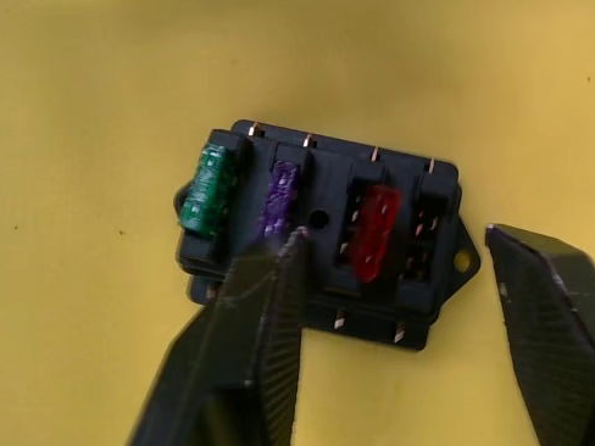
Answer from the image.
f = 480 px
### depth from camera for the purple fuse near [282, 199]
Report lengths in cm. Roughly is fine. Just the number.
11

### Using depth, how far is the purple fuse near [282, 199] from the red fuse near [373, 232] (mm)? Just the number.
22

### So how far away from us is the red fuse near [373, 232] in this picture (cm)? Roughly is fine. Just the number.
11

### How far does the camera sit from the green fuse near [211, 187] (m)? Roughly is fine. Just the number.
0.11

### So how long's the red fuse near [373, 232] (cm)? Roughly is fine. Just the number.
2

